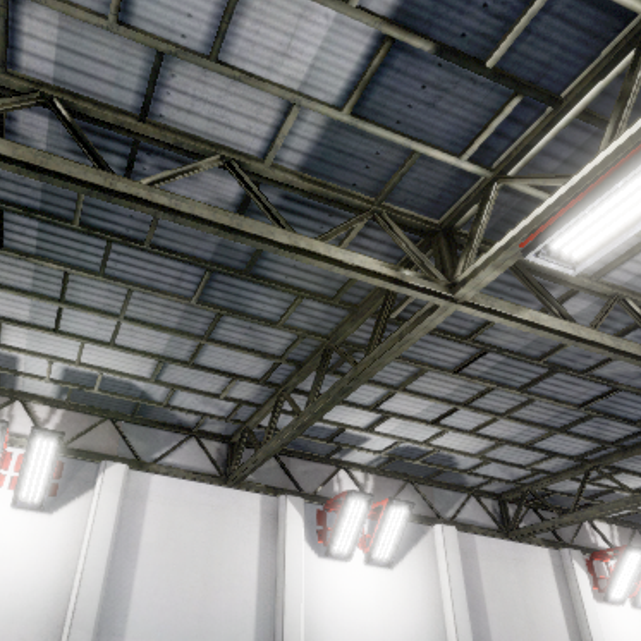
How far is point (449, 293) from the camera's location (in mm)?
6435

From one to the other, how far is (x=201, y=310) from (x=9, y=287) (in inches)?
117

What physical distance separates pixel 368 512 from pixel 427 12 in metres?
9.93

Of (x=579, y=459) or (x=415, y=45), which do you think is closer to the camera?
(x=415, y=45)

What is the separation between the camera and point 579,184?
521 cm

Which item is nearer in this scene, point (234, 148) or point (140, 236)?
point (234, 148)

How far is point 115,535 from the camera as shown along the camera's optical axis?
1030 cm

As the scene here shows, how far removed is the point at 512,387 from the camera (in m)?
10.6

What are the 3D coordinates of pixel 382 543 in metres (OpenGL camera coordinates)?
(1.28, -4.93, -12.54)

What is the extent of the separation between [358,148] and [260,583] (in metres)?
9.04

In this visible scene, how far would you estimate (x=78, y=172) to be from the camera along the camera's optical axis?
15.9ft

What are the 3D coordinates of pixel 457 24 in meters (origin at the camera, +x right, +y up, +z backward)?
(1.17, 2.61, -5.04)

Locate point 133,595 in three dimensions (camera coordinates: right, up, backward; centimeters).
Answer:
(-354, -515, -994)

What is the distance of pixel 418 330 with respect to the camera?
6923 mm

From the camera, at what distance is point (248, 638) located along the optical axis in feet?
34.7

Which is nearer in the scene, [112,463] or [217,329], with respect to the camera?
[217,329]

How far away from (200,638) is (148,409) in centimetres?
448

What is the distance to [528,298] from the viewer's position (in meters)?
8.39

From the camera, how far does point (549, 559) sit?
597 inches

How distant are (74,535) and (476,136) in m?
9.54

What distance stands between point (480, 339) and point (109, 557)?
7.70 meters

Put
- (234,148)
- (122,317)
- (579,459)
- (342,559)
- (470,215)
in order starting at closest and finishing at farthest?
(234,148) < (470,215) < (122,317) < (342,559) < (579,459)

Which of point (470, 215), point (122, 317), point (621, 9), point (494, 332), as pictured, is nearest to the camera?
point (621, 9)
